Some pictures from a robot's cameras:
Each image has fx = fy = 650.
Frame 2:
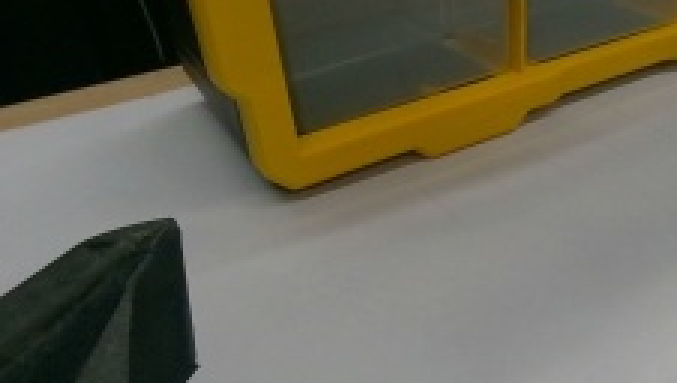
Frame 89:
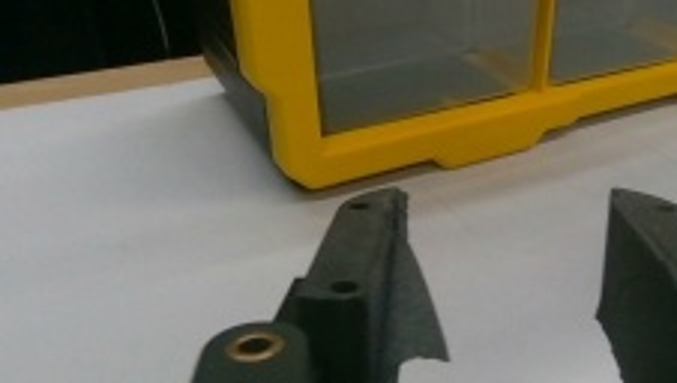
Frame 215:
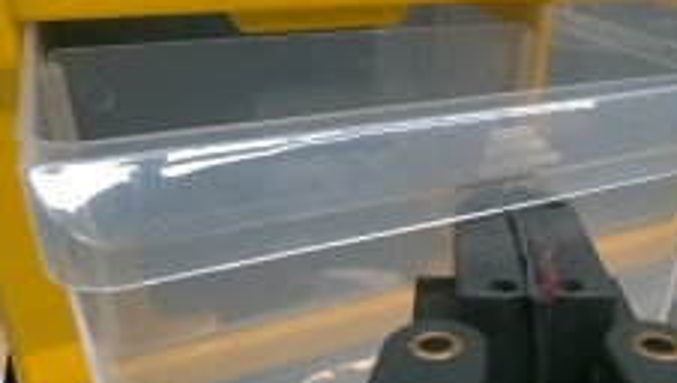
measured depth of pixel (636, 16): 17.1 centimeters
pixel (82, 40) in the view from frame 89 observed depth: 174.9 centimeters
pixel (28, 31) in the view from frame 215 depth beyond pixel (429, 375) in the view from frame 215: 6.1 centimeters
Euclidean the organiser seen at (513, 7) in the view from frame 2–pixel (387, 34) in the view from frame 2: 6.6 centimeters
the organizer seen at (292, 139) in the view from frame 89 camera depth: 27.2 centimeters
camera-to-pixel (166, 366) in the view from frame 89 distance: 21.2 centimeters
